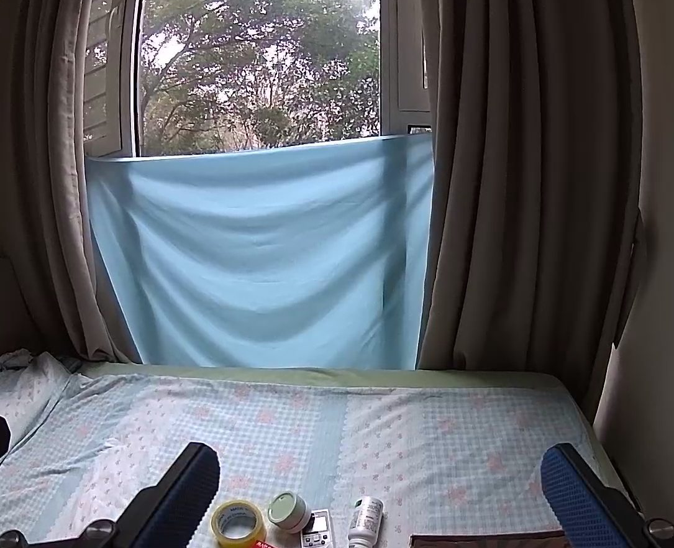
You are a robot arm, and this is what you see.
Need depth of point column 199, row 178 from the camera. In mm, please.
1156 millimeters

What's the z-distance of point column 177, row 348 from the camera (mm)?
1357 millimeters

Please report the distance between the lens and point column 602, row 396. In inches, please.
35.4 inches

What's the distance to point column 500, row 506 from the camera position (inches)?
21.6 inches

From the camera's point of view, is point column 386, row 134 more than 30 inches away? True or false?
true

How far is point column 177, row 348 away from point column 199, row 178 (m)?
0.639 meters

